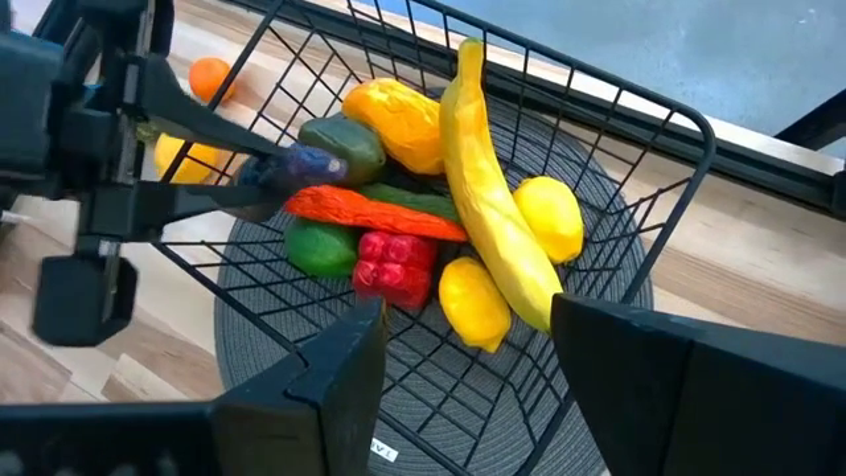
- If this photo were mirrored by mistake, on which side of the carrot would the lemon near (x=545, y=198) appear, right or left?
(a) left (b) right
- a
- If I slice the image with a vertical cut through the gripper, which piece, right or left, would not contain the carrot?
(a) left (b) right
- b
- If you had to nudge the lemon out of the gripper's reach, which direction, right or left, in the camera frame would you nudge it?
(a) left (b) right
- b
